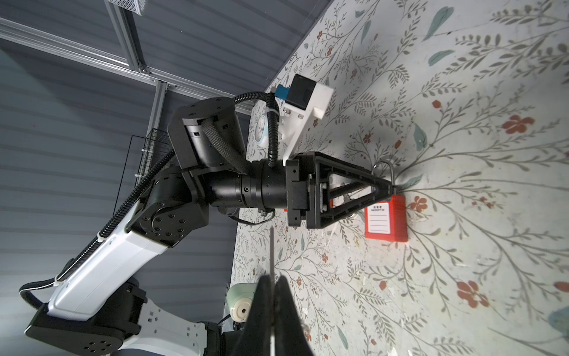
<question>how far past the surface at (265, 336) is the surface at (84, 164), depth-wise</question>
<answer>24.1 in</answer>
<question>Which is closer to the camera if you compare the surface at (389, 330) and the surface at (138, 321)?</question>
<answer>The surface at (389, 330)</answer>
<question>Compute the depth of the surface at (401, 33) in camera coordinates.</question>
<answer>9.9 in</answer>
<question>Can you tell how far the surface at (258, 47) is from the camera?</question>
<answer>24.4 in</answer>
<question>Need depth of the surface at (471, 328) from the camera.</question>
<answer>6.1 in</answer>
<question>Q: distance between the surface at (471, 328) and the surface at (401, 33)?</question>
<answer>11.6 in</answer>
